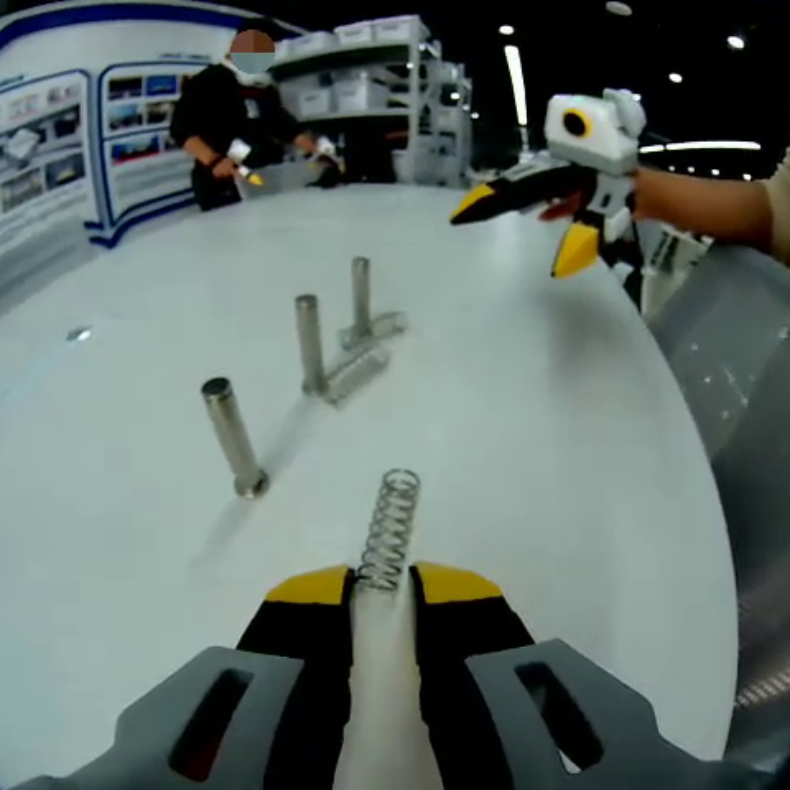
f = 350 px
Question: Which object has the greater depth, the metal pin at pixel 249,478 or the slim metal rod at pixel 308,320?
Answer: slim metal rod

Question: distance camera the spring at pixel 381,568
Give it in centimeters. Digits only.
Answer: 12.3

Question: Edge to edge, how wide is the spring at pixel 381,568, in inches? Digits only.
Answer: 0.7

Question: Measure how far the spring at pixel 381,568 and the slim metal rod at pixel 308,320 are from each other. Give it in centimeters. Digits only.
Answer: 12.4

